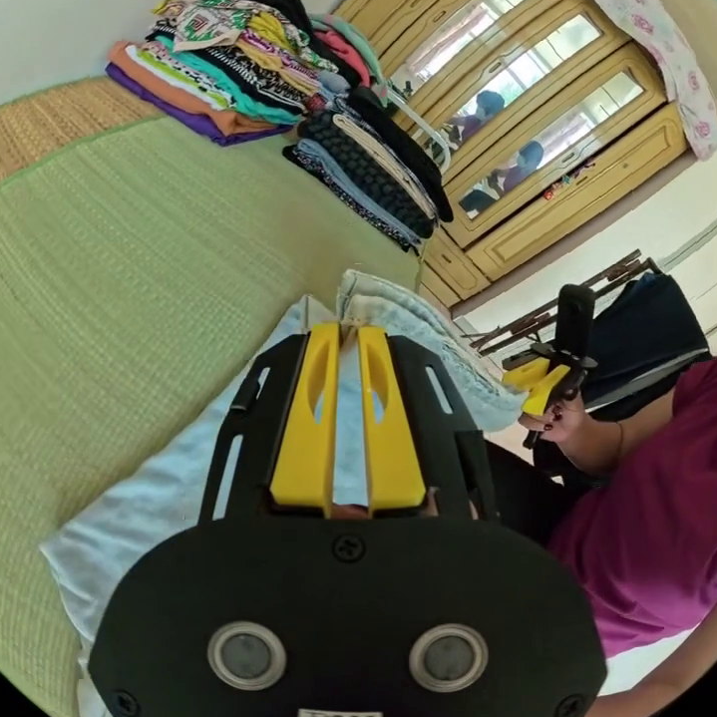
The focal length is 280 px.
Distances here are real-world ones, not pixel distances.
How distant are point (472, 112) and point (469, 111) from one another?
0.80 inches

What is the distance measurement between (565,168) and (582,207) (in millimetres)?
352

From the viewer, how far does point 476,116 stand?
1.273 metres

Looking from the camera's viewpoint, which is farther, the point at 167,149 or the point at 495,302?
the point at 495,302

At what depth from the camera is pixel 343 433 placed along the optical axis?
0.431 m

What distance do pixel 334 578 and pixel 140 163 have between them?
71.4 centimetres

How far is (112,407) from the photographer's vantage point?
263 millimetres

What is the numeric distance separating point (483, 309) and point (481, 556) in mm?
2664

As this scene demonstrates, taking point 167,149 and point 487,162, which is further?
point 487,162

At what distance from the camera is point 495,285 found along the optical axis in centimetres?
233.7

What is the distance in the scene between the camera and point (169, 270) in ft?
1.217

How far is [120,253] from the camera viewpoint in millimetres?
320

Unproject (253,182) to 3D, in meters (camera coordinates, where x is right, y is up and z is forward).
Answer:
(-0.256, 0.425, 0.570)

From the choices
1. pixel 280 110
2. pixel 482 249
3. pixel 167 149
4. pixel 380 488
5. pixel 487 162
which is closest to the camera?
pixel 380 488

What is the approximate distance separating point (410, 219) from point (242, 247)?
0.524 m

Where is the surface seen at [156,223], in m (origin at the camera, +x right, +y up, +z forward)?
(-0.357, 0.231, 0.377)

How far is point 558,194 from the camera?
143.0cm

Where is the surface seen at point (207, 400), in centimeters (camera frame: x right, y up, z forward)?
(-20.7, -6.0, 35.1)

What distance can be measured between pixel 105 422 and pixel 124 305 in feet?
0.546

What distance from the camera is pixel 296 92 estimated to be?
0.595 metres

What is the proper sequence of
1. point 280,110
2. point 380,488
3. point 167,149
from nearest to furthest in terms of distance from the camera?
point 380,488, point 167,149, point 280,110

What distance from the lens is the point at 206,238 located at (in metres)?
0.436
